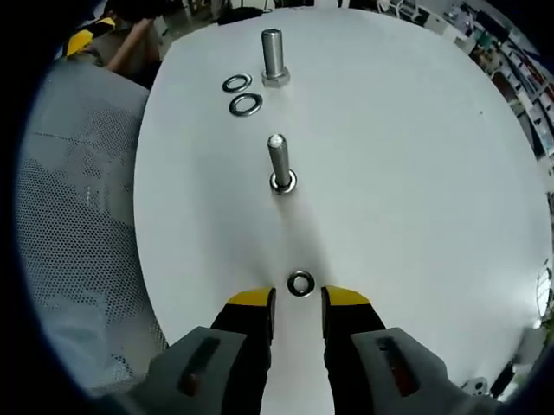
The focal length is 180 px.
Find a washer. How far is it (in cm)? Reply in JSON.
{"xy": [300, 283], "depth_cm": 12.8}
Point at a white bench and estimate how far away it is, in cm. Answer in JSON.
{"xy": [415, 173], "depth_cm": 14.7}
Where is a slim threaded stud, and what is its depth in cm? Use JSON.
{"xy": [278, 163], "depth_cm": 10.3}
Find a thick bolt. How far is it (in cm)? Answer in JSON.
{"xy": [273, 56], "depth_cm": 13.5}
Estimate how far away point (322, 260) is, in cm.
13.2
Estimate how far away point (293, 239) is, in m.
0.136
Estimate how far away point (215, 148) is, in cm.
15.6
